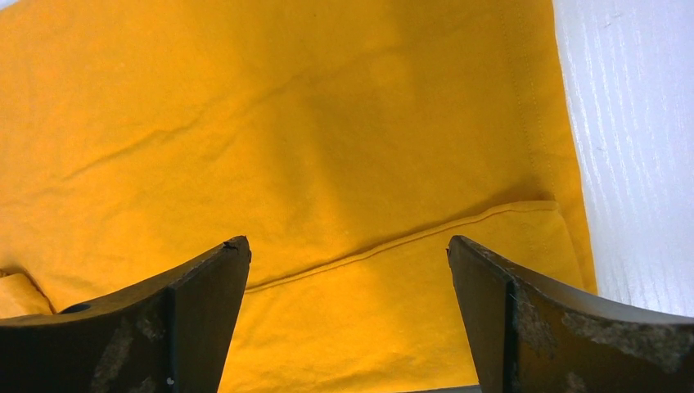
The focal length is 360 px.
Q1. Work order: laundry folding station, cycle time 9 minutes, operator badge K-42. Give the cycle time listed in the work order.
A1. 9 minutes

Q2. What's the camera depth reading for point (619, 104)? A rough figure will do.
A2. Approximately 17 cm.

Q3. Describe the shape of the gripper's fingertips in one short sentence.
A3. They are wedge-like, narrowing towards the tips.

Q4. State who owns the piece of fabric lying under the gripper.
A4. The photo can't show that.

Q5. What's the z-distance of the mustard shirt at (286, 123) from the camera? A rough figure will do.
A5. Approximately 21 cm.

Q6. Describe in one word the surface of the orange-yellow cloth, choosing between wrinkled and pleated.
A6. Wrinkled

